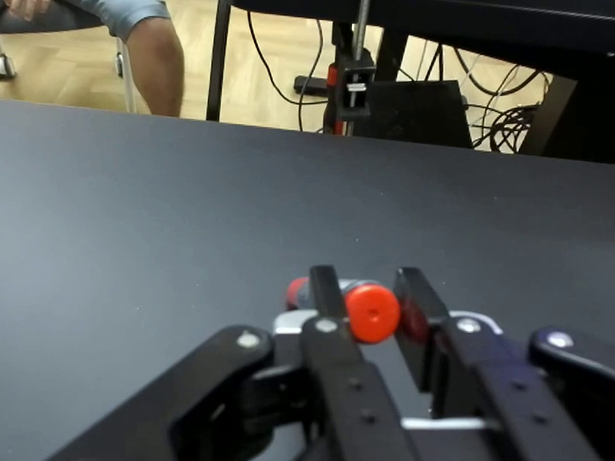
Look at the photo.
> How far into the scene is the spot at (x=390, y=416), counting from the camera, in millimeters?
90
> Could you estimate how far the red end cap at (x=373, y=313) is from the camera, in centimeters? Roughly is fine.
16
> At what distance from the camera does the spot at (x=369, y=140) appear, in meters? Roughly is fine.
0.40
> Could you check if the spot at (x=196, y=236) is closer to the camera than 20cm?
no
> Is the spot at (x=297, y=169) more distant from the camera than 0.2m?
yes
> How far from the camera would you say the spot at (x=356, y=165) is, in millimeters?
377
